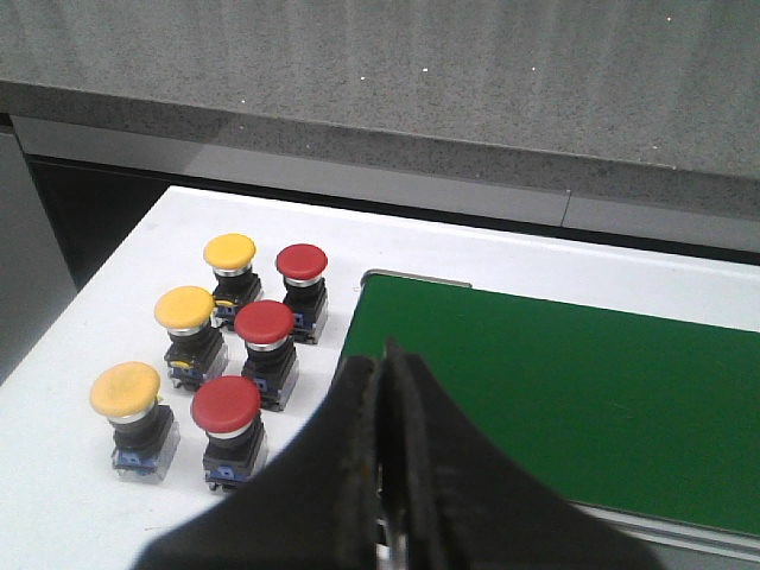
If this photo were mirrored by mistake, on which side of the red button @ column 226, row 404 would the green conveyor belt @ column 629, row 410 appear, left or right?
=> left
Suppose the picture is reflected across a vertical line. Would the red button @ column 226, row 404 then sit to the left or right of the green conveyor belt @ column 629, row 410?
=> right
